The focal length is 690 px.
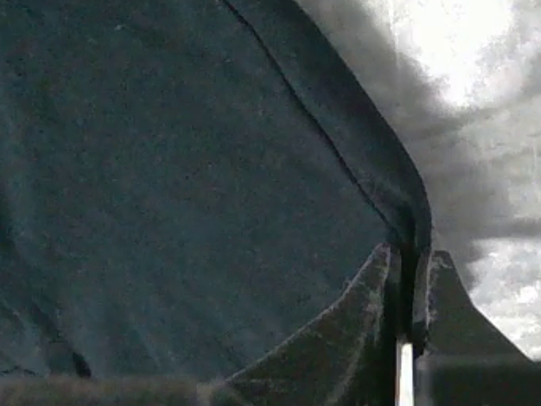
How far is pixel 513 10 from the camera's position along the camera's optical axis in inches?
4.79

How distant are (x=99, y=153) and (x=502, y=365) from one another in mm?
175

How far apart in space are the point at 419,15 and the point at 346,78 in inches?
0.89

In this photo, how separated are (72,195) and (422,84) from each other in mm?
113

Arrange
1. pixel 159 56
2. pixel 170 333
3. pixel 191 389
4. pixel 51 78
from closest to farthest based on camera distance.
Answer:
pixel 191 389 < pixel 159 56 < pixel 51 78 < pixel 170 333

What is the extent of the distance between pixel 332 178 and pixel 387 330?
2.82 inches

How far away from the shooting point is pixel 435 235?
15.8 centimetres

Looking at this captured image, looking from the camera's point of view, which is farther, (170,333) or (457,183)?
(170,333)

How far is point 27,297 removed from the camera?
0.245 metres

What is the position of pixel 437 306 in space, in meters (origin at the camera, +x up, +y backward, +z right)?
(-0.016, -0.103, 0.025)

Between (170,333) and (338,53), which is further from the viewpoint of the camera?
(170,333)

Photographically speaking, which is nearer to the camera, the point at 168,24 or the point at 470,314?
the point at 470,314

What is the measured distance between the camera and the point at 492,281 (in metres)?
0.157

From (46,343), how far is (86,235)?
5.5cm

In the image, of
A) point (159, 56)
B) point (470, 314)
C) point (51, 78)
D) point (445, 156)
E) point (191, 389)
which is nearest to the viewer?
point (191, 389)

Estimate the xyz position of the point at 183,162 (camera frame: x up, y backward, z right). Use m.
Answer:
(0.010, -0.185, -0.021)

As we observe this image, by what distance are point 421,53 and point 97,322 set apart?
14.6 cm

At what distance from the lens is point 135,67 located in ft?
0.582

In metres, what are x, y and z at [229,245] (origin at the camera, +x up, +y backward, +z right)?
(-0.011, -0.191, -0.010)

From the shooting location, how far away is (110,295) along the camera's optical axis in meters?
0.227

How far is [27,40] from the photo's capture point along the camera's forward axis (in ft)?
0.621

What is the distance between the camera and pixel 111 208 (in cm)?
20.7

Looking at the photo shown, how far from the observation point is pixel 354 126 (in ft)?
0.489
